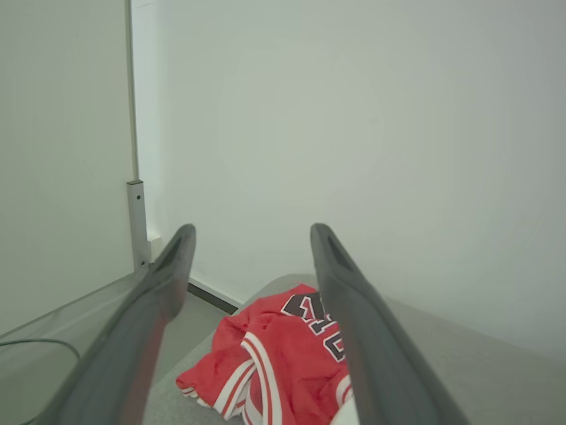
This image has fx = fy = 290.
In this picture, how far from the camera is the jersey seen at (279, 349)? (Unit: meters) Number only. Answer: 0.277
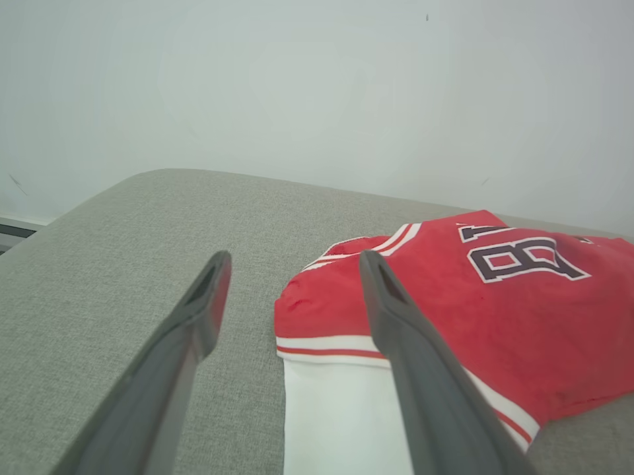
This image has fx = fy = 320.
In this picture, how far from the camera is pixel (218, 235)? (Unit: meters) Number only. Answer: 0.317
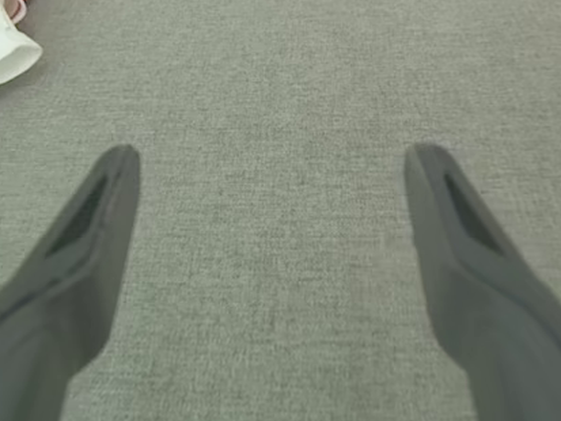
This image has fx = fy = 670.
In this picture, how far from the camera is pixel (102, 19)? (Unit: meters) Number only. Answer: 0.317
